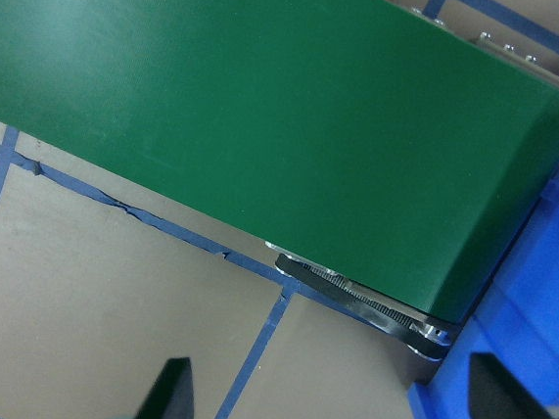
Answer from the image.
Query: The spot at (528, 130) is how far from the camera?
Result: It's about 24.5 cm away.
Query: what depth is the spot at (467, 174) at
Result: Somewhere near 25.5 cm.
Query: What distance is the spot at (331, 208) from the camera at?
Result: The camera is 26.5 cm from the spot at (331, 208).
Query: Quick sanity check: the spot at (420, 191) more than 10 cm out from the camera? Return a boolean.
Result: True
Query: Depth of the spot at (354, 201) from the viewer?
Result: I'd estimate 26.3 cm.
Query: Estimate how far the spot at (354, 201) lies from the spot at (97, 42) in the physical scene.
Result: Estimated: 16.7 cm.
